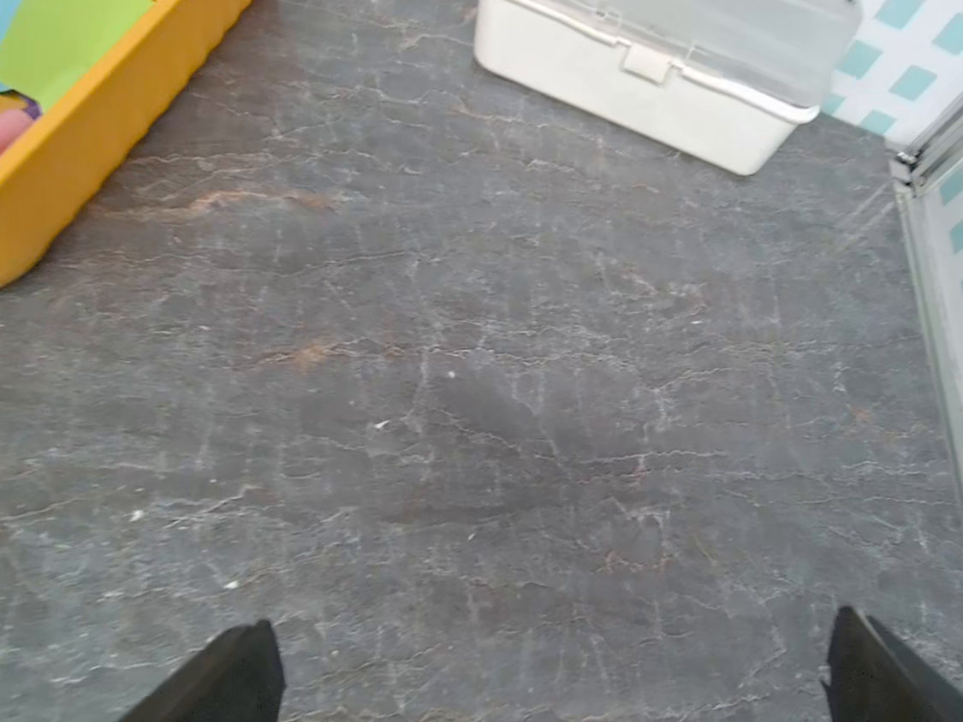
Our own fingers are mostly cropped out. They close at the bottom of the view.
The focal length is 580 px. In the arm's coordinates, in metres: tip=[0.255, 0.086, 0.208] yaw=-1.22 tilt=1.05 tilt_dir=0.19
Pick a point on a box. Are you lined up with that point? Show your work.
Box: pixel (159, 26)
Spot straight below the gripper: (429, 712)
Gap right in the picture ≈ -0.182 m
Gap up in the picture ≈ 0.288 m
Picture right, in the arm's axes = (cos(yaw), sin(yaw)) = (cos(-1.22), sin(-1.22)) = (0.344, -0.939)
Picture up, in the arm's axes = (-sin(yaw), cos(yaw)) = (0.939, 0.344)
Move = gap right × picture right + gap up × picture up = -0.182 × (0.344, -0.939) + 0.288 × (0.939, 0.344) = (0.208, 0.270) m
Goal = tip + move = (0.255, 0.086) + (0.208, 0.270) = (0.463, 0.356) m
Distance to move = √(0.208² + 0.270²) = 0.341 m
Lined up (within 0.02 m)? 0.341 ≥ 0.02, so no
